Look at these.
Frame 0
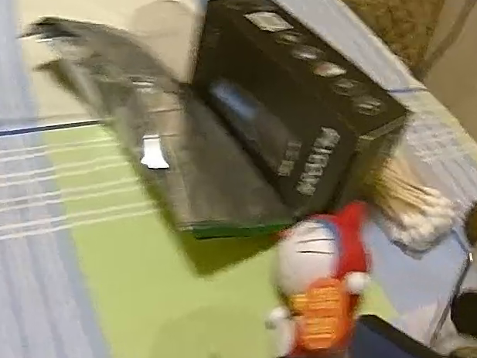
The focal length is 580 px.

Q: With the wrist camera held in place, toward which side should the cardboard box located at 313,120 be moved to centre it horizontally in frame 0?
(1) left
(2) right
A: (1) left
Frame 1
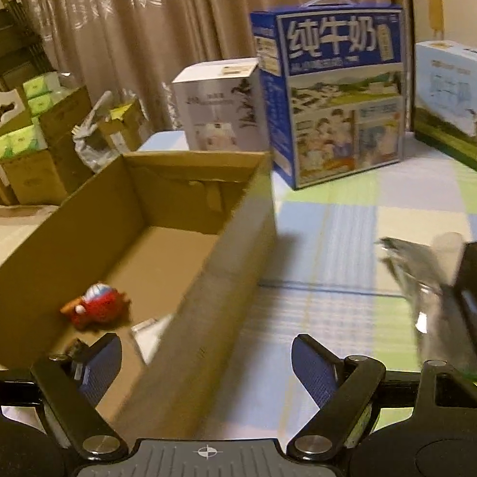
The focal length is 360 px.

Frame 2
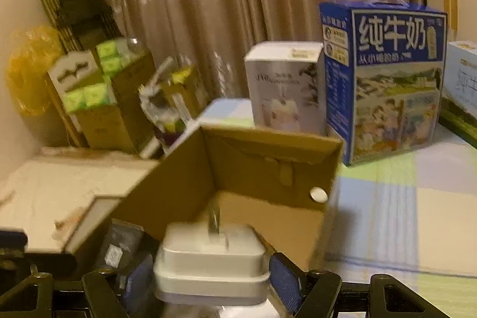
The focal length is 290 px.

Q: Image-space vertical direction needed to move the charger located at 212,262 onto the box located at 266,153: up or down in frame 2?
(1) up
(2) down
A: (1) up
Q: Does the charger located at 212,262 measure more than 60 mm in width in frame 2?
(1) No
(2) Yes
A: (1) No
